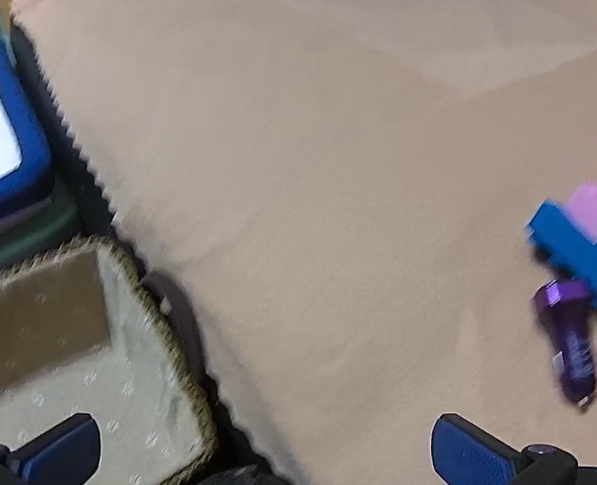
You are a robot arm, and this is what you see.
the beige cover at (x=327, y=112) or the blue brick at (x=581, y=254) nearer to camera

the blue brick

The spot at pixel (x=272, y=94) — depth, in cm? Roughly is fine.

about 35 centimetres

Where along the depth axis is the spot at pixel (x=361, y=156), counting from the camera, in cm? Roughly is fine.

about 31 centimetres

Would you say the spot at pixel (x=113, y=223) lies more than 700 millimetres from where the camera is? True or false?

false

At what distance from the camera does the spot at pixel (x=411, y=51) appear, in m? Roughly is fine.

about 0.39 metres

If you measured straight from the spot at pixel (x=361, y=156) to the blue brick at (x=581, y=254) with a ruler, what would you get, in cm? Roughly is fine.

about 14 centimetres

